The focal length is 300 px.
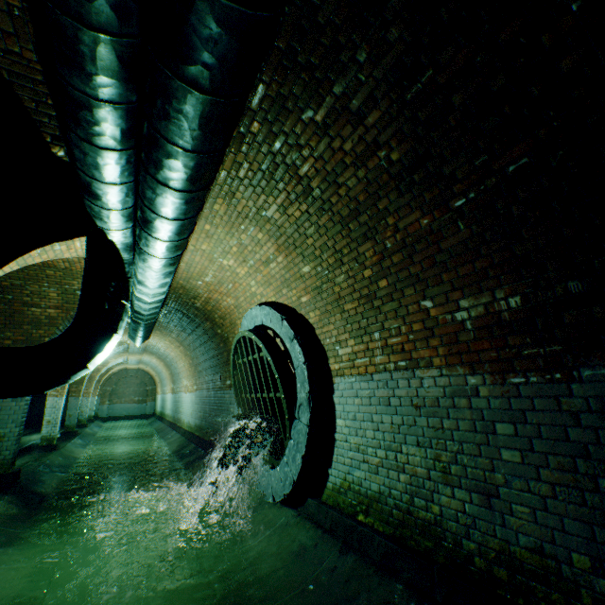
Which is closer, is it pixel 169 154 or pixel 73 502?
pixel 169 154

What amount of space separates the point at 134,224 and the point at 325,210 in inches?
98.9

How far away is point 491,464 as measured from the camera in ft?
7.77

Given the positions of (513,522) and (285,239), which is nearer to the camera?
(513,522)

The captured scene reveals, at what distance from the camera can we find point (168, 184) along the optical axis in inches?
99.6

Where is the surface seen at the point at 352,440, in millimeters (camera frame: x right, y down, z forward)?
(627, 1739, 3824)

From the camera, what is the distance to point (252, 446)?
20.1ft

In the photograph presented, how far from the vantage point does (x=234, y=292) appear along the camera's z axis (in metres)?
6.52

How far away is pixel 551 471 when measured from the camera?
204 cm

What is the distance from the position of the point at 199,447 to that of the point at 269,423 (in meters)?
6.22

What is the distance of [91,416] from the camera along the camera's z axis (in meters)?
23.2

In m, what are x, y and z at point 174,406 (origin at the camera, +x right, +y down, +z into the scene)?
(-7.57, 6.12, 17.88)

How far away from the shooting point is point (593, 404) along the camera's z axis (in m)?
1.88

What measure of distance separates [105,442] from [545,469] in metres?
17.8

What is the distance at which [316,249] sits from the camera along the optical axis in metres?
4.10

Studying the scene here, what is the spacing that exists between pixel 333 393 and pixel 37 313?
23.6 feet

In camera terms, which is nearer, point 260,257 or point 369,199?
point 369,199

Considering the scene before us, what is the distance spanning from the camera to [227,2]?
53.0 inches

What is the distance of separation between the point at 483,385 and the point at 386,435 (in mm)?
1299

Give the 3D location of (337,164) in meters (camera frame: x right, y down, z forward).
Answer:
(0.36, -1.42, 3.13)

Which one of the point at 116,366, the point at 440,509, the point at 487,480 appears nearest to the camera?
the point at 487,480

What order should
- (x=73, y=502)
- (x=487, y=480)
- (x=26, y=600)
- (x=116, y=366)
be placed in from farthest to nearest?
(x=116, y=366) → (x=73, y=502) → (x=26, y=600) → (x=487, y=480)

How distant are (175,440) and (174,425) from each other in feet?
11.8
